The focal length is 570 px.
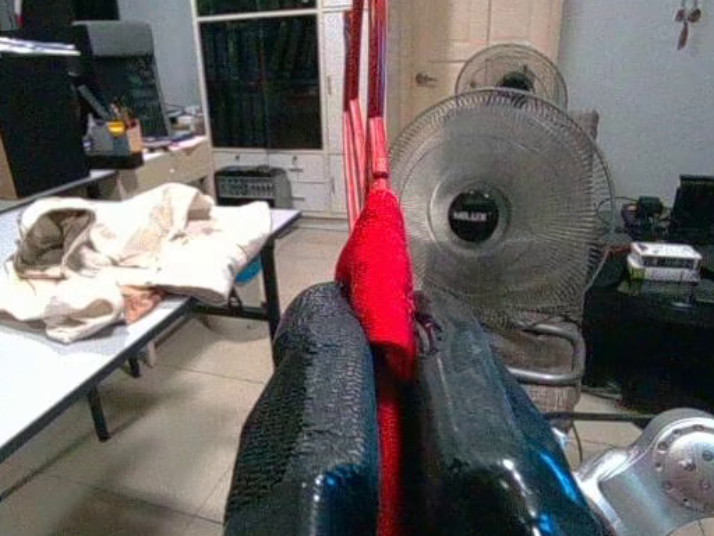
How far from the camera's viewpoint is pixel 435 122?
3.570ft

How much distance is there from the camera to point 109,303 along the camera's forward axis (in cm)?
71.6

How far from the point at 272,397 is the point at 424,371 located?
0.019m

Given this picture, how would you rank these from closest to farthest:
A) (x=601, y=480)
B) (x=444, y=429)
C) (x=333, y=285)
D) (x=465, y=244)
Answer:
1. (x=444, y=429)
2. (x=333, y=285)
3. (x=601, y=480)
4. (x=465, y=244)

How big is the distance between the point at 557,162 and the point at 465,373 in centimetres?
101.5

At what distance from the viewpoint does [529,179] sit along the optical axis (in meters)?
1.028

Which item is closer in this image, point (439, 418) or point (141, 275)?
point (439, 418)

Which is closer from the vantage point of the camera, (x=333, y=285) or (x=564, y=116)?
(x=333, y=285)

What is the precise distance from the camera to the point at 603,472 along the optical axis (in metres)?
0.374

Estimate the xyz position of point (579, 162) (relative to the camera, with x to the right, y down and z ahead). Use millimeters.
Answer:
(383, -182, 990)

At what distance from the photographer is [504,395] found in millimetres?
66

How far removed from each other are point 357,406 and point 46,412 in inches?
24.89

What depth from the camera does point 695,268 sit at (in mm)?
1579

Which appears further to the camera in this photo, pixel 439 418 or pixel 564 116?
pixel 564 116

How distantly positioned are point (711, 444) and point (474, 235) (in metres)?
0.747

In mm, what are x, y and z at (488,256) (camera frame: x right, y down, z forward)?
(249, -22, 1089)

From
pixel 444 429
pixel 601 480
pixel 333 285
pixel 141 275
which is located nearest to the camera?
pixel 444 429

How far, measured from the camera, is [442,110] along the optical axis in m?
1.079

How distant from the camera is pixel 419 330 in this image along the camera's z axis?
3.04 inches

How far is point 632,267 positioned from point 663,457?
4.624 feet

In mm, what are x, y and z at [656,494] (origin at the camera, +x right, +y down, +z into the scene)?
(187, 142, 361)

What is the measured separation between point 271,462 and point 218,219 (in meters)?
1.071

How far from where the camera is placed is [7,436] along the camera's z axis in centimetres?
54.5
